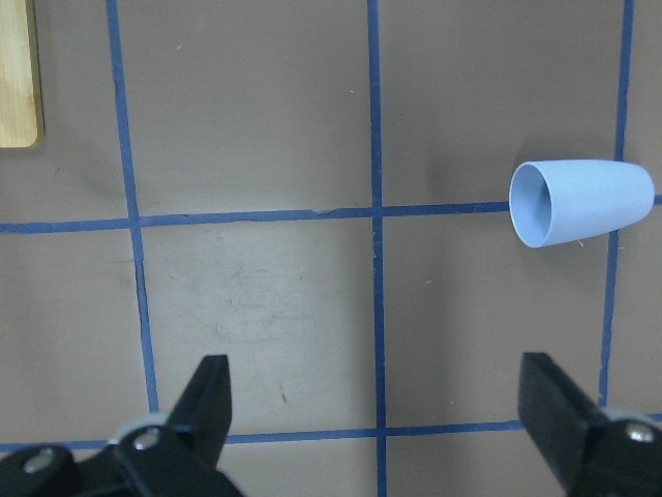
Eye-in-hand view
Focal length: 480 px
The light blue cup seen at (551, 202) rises 8 cm from the table.
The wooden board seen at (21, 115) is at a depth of 45 cm.
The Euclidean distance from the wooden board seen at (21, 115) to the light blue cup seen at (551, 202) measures 48 cm.
